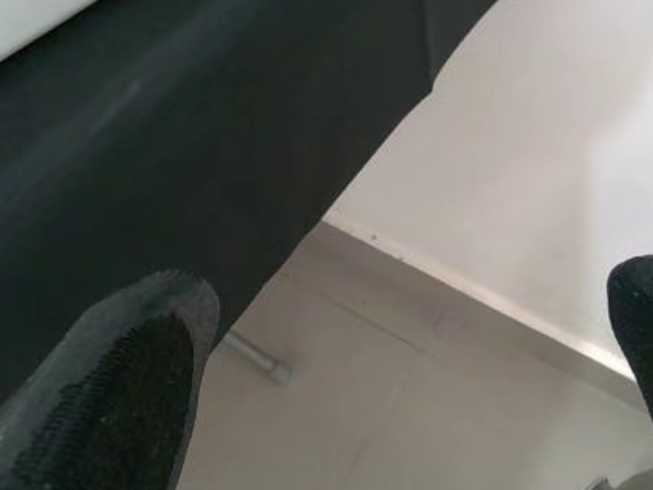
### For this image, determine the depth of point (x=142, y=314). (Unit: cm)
about 8.3 cm

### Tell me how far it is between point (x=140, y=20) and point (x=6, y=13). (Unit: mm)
about 36 mm

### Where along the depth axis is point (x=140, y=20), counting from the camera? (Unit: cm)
about 19.4 cm

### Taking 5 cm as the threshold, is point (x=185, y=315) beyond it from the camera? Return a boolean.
true

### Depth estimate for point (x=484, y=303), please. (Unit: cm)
about 92.0 cm

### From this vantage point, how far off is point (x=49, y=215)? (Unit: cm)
about 16.6 cm

